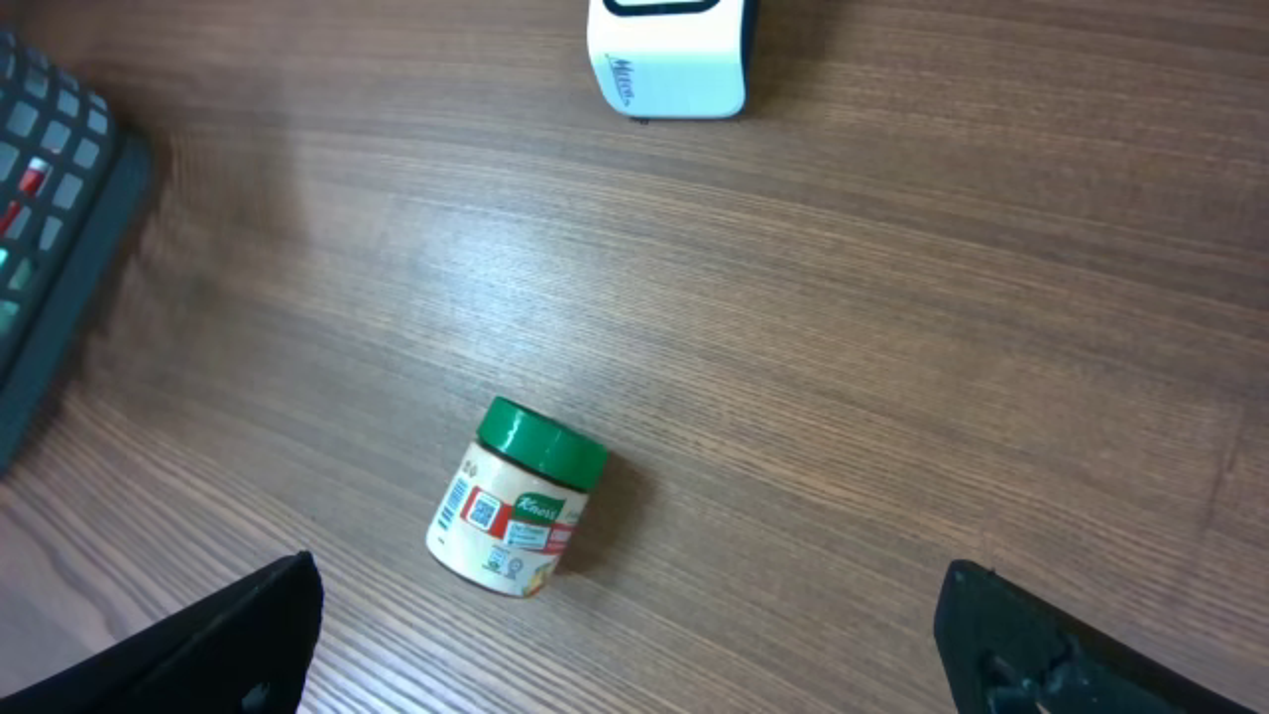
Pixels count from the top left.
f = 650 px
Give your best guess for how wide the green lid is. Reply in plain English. About 1.0 inches across.
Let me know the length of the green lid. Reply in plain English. It measures roughly 2.5 inches.
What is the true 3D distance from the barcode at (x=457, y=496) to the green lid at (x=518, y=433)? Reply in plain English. About 1.7 inches, straight-line.
